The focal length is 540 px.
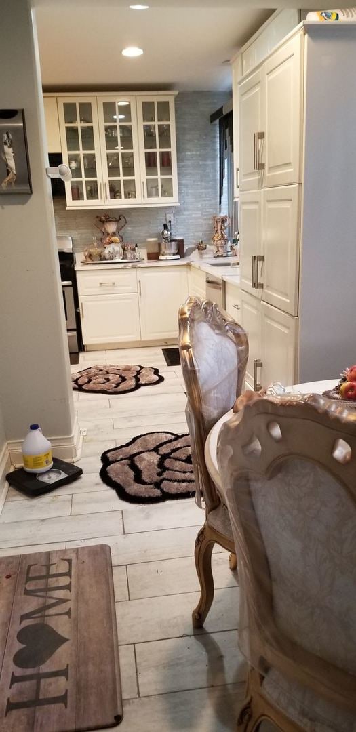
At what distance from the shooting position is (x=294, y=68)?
92.1 inches

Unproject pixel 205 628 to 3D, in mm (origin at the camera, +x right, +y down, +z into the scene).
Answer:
(89, 860, 1771)

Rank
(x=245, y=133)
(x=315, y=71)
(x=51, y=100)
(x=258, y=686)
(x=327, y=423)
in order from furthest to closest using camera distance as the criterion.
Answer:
(x=51, y=100) → (x=245, y=133) → (x=315, y=71) → (x=258, y=686) → (x=327, y=423)

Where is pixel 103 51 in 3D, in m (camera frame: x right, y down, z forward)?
(-0.55, -2.31, 3.97)

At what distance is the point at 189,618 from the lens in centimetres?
182

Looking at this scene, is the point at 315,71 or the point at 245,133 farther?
the point at 245,133

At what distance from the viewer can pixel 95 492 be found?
2.66m

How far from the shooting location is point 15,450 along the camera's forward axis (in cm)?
291

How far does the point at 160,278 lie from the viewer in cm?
520

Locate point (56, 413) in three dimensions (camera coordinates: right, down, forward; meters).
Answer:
(-0.65, 0.25, 2.92)

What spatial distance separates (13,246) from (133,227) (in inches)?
124

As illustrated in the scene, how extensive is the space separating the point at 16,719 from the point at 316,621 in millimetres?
1042

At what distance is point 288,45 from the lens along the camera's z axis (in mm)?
2381

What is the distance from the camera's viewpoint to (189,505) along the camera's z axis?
252 centimetres

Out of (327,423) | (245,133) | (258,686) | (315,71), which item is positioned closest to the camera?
(327,423)

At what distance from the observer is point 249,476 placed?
83 cm

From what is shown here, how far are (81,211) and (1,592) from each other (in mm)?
4308

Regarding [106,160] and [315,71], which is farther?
[106,160]

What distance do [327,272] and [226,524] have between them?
54.3 inches

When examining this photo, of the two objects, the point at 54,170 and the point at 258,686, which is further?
the point at 54,170

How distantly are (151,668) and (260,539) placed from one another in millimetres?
997

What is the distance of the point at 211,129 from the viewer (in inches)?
217

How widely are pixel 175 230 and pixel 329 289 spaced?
3510mm
